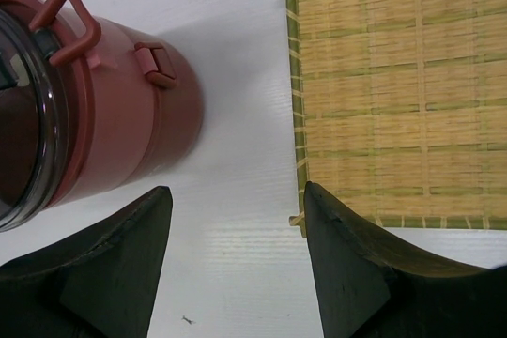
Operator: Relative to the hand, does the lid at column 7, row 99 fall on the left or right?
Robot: Left.
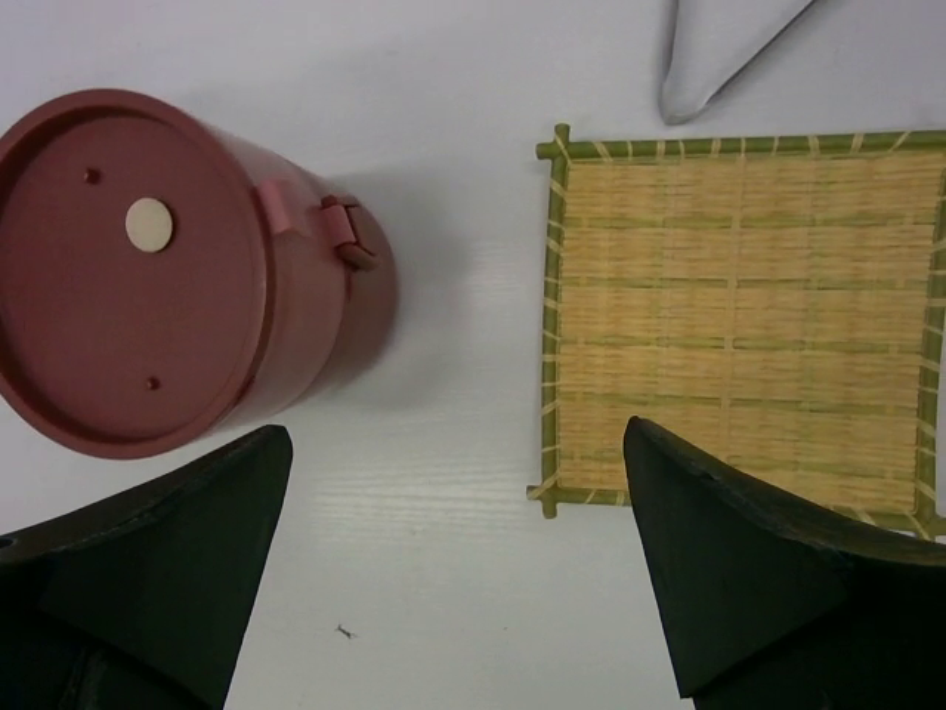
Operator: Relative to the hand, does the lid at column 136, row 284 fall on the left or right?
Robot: Left.
